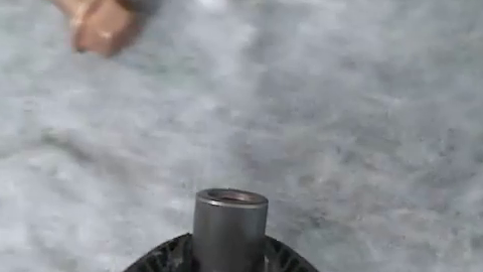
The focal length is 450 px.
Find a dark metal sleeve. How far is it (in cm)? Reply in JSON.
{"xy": [229, 221], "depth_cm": 10.9}
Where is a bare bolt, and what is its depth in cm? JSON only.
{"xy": [100, 12], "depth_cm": 11.5}
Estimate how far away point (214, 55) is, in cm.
12.6
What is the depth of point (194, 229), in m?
0.12
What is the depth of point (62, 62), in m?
0.13
